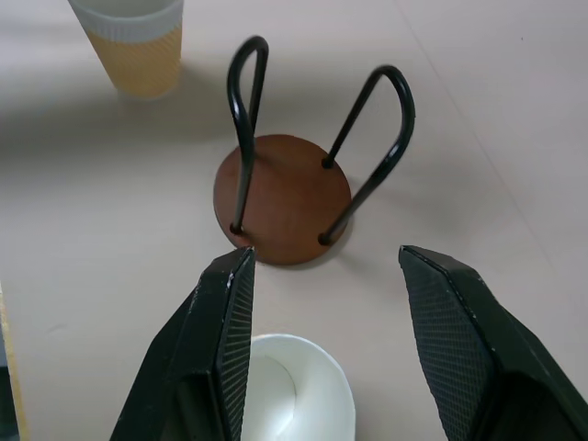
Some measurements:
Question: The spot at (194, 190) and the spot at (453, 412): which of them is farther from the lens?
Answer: the spot at (194, 190)

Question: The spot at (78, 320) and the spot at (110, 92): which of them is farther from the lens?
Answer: the spot at (110, 92)

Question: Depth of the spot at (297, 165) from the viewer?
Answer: 11.2 inches

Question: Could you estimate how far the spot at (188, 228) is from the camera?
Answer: 10.1 inches

